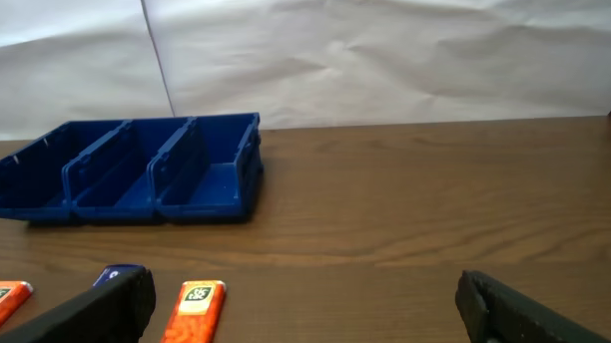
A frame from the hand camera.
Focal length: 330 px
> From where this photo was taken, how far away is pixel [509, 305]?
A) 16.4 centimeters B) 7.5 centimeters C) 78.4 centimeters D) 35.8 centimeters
B
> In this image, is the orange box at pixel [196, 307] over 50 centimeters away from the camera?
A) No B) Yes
A
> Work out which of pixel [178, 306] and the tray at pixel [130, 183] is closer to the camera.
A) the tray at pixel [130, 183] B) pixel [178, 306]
B
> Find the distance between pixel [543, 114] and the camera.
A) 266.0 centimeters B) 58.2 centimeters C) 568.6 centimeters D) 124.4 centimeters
B
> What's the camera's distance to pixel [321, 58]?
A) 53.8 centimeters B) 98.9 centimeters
A
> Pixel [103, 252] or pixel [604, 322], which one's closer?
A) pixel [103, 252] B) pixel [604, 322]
B
